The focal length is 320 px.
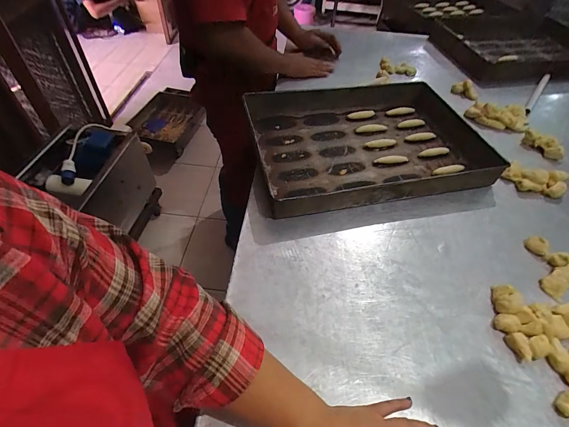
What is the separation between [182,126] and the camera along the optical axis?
2097 mm

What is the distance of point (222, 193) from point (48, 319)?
136.8cm

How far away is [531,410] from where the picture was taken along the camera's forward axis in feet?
1.38

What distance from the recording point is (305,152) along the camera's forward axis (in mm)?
744

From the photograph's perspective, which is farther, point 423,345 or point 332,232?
point 332,232

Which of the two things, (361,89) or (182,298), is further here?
(361,89)

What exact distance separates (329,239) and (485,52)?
1153 mm

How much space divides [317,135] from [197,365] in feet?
2.02

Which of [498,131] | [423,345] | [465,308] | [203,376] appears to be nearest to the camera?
[203,376]

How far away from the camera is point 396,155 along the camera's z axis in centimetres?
76.4

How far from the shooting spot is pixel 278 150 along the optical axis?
0.76 meters

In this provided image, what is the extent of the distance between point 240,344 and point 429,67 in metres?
1.25

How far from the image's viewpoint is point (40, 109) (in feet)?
4.68

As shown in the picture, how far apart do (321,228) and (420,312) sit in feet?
0.71

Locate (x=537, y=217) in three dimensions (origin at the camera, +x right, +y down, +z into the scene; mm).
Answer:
(519, 8, 651)

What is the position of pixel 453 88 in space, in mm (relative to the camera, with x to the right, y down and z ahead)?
(541, -399, 1015)

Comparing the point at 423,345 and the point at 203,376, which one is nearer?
the point at 203,376

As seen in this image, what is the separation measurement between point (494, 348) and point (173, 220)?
159.2 cm

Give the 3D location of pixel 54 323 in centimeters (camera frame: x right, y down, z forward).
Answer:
(-13.8, 6.6, 19.0)

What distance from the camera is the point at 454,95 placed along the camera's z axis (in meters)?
1.02

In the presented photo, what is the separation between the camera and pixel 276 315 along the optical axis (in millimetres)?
483

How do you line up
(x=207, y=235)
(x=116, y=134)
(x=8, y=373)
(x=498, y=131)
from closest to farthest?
(x=8, y=373), (x=498, y=131), (x=116, y=134), (x=207, y=235)

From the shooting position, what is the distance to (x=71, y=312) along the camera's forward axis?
0.20 m
